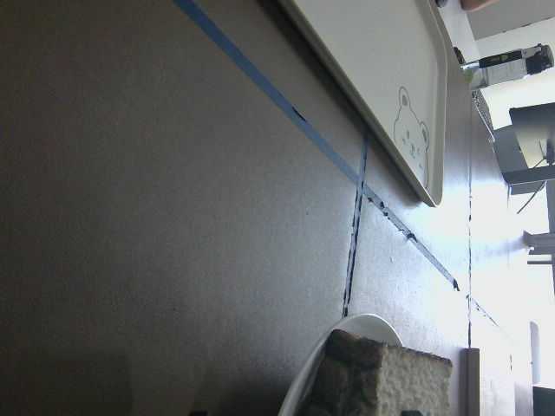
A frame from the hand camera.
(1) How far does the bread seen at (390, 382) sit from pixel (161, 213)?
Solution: 0.138 meters
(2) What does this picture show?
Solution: A tilted view of a grey tabletop marked with blue and dark lines, with a pale tray that has a bear drawing on it, a white dish holding a brown and tan bread-like item, and a bottle in the background.
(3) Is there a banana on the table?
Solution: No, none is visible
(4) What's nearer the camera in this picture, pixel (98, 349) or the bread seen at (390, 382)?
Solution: pixel (98, 349)
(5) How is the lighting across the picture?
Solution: Dim on the left, bright on the right
